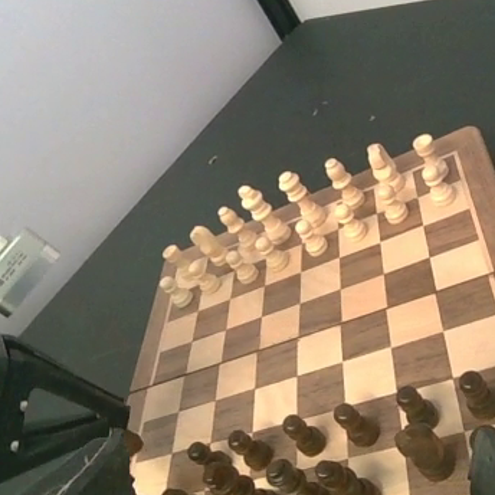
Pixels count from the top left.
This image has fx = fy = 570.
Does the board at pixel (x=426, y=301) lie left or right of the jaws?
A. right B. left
A
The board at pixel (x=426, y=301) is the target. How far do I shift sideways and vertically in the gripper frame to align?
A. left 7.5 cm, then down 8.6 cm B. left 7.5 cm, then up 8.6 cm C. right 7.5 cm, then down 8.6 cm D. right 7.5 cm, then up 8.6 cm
C
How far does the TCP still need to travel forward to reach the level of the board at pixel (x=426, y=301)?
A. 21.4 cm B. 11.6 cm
A
